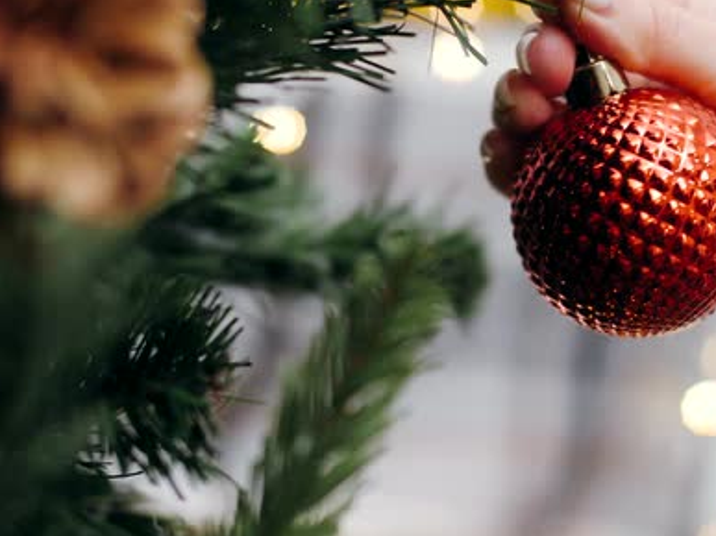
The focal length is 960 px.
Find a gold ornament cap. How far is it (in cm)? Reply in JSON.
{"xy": [594, 80], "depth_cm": 24.9}
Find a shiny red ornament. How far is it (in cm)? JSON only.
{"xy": [637, 213], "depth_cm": 22.2}
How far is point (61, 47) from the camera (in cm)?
13.6
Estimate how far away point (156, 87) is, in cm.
13.7
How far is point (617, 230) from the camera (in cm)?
22.2
